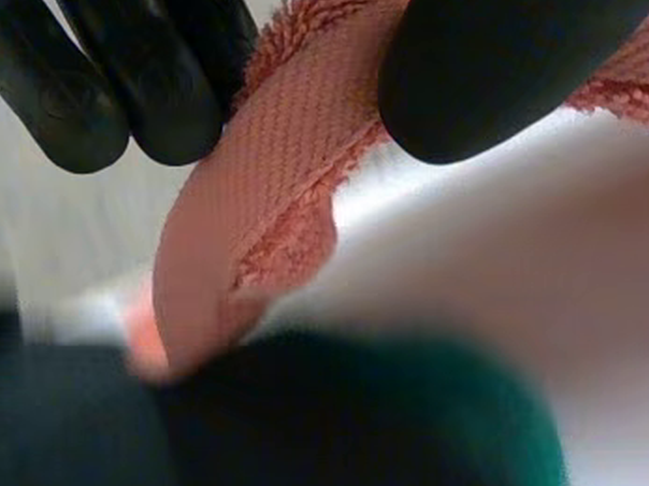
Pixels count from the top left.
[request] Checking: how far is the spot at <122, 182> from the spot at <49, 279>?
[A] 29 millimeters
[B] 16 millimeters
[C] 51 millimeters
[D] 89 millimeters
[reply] D
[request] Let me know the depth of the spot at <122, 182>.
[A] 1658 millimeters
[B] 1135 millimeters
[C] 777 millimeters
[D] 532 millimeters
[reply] D
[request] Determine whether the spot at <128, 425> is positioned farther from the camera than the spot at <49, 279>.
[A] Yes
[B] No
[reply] B
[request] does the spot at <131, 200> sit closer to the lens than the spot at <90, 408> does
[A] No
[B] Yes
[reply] A
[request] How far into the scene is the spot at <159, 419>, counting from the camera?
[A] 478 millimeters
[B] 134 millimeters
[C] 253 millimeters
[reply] C
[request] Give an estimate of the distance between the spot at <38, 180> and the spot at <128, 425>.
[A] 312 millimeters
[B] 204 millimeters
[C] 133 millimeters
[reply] A
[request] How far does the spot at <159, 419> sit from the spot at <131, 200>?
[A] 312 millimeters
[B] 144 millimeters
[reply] A
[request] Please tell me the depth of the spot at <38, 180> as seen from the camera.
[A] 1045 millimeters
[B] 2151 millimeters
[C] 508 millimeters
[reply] C
